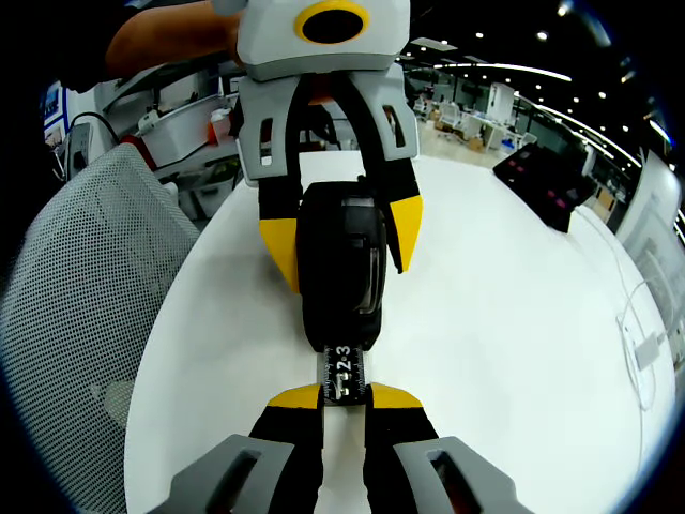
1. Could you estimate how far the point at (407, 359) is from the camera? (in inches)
Approx. 5.5 in.
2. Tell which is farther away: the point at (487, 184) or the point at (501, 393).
The point at (487, 184).
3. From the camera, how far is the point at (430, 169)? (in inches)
Approx. 14.8 in.
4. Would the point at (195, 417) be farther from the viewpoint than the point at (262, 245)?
No.
